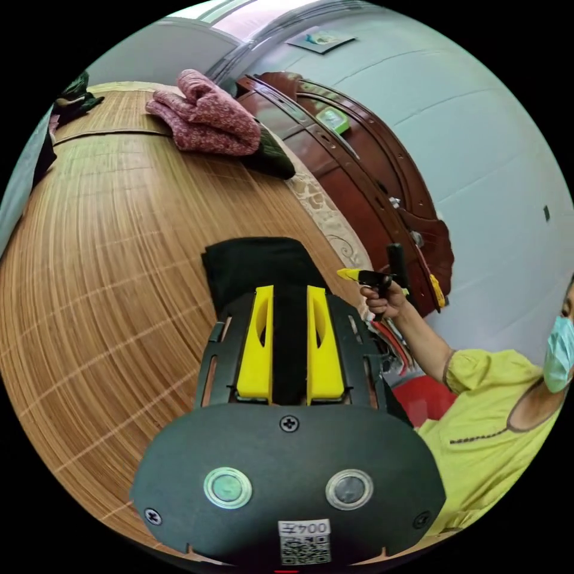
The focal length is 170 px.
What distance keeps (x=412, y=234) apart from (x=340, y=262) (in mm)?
575

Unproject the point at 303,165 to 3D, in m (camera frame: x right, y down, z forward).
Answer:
(0.088, -0.739, 0.822)

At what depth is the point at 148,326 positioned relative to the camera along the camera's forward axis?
0.170 metres

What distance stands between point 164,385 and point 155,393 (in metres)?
0.016

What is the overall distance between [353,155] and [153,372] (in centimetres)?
125.5

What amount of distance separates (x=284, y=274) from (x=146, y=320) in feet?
0.839

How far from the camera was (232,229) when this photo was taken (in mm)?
360

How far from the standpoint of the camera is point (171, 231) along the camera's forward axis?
244 mm

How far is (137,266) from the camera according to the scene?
0.603 feet

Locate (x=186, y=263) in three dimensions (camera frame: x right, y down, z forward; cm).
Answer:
(-16.7, -4.7, 24.7)

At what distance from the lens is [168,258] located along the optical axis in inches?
8.91

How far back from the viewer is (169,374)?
0.164 m

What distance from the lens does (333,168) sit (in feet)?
2.718

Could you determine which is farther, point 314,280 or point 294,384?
point 314,280

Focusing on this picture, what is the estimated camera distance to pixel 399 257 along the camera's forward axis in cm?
34.1

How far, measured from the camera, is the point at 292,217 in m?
0.622

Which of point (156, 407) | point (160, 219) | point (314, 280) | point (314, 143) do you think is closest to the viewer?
point (156, 407)

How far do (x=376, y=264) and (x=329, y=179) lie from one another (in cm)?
57.2

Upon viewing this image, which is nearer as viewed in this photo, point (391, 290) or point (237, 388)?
point (237, 388)

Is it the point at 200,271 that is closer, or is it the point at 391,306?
the point at 200,271

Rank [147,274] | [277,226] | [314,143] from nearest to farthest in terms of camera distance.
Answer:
[147,274], [277,226], [314,143]

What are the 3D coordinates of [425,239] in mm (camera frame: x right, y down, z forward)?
(900, -347, 862)

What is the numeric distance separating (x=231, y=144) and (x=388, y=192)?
95.9cm
